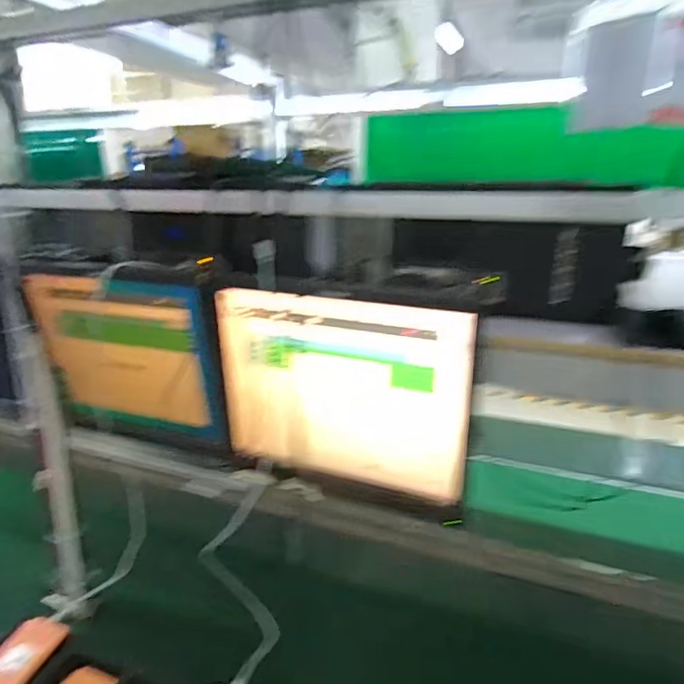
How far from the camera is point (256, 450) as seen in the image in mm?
753

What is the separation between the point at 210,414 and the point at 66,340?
11.61 inches

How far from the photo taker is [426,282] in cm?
73.6

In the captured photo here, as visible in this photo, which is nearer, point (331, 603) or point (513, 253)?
point (513, 253)

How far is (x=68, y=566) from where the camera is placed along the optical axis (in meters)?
1.056

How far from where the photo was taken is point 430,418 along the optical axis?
647 millimetres

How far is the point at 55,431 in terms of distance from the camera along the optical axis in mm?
970

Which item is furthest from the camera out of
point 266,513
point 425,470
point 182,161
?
point 266,513

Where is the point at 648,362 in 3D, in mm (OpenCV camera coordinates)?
(348, 23, 577)

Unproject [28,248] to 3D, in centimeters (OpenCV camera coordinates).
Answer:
(-55.9, -16.6, 90.2)

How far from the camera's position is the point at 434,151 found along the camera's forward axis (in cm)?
103.0

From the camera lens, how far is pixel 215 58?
3.696 feet

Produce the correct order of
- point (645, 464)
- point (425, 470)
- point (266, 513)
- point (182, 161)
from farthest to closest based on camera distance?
point (266, 513), point (182, 161), point (645, 464), point (425, 470)

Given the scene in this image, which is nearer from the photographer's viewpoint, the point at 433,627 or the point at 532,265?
the point at 532,265

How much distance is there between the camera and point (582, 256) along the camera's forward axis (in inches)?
25.73

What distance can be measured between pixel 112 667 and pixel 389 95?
1735 millimetres

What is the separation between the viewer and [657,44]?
17.45 inches

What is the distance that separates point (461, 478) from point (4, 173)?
873mm

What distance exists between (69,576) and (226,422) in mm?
604

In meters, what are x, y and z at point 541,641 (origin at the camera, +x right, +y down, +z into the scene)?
(0.350, 0.526, 0.891)

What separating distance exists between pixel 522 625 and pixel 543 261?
2.210 ft

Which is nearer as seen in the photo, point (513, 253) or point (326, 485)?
point (513, 253)

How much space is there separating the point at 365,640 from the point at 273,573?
0.655 feet
